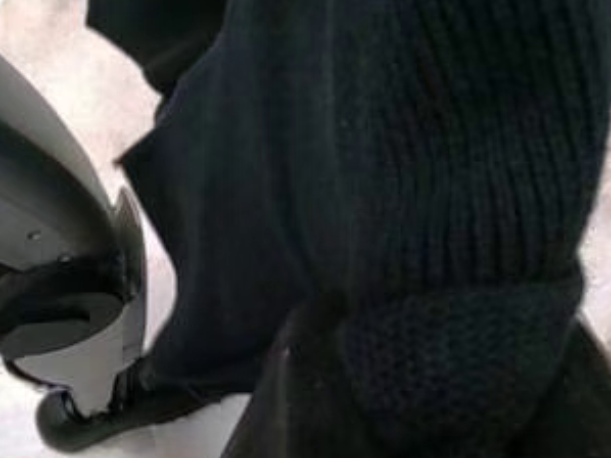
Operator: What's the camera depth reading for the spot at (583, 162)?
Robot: 6.2 centimetres from the camera.
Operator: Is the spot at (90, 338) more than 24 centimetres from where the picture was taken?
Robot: yes
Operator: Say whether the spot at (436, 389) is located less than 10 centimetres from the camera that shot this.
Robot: yes
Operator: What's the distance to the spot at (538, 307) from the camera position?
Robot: Roughly 6.1 centimetres.
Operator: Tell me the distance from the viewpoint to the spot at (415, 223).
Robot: Somewhere near 6.4 centimetres.
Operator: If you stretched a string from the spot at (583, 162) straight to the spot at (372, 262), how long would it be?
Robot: approx 1.8 centimetres
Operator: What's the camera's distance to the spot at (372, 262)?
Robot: It's roughly 6.7 centimetres from the lens.
